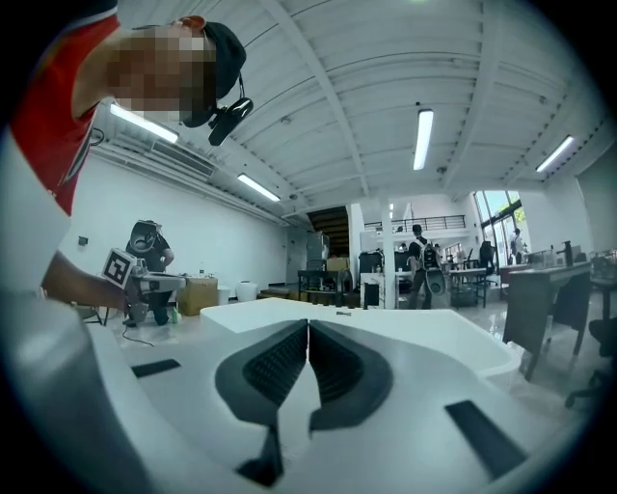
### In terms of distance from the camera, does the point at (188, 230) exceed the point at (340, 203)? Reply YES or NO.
NO

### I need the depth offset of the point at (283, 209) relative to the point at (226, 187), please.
~131 centimeters

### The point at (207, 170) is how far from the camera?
~234 centimeters

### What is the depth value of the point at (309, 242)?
~433 centimeters

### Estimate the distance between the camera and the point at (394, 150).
~211 centimeters

